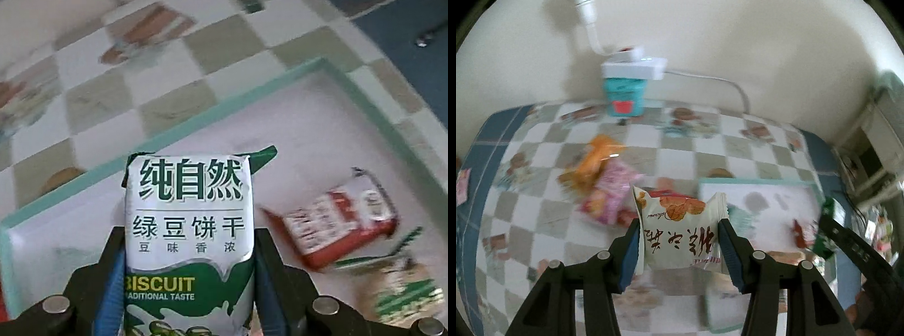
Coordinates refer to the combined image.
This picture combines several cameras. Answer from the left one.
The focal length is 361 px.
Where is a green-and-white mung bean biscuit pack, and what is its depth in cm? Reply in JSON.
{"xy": [187, 244], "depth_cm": 10.5}
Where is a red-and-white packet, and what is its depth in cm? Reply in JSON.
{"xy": [342, 218], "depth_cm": 19.9}
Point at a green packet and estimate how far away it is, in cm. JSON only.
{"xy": [403, 289], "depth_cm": 17.0}
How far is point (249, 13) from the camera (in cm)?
35.1
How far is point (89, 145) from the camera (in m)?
0.310
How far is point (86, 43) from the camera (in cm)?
38.0
